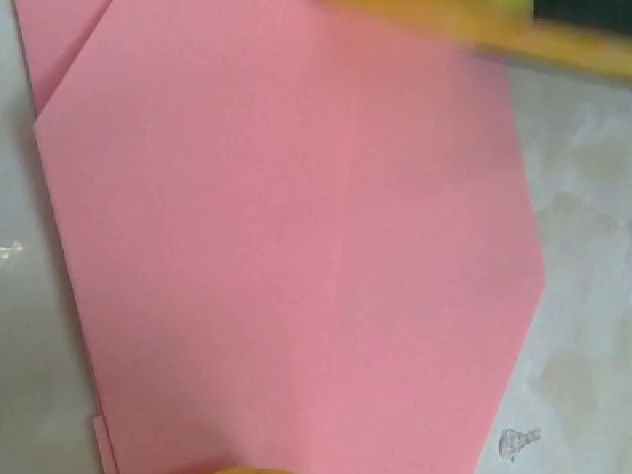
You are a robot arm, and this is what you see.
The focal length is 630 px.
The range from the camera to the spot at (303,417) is 10.0 cm.
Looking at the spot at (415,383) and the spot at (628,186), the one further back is the spot at (628,186).
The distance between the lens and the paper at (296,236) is 10.1 cm.
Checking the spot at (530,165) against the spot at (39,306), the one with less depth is the spot at (39,306).
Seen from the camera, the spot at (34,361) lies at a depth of 7.6 cm.
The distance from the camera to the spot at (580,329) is 14.9 cm.
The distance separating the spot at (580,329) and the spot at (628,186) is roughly 4.0 cm.
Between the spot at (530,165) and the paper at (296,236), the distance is 6.4 cm.
